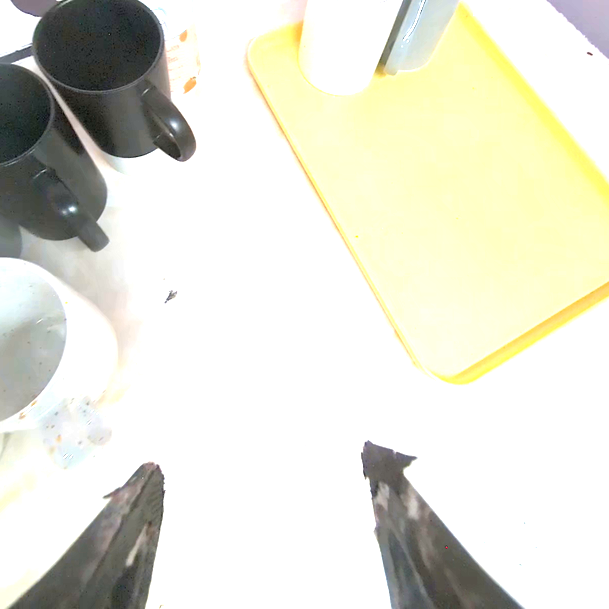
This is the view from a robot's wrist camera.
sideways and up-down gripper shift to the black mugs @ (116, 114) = Left: 102 mm, up: 83 mm.
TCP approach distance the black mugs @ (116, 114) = 209 mm.
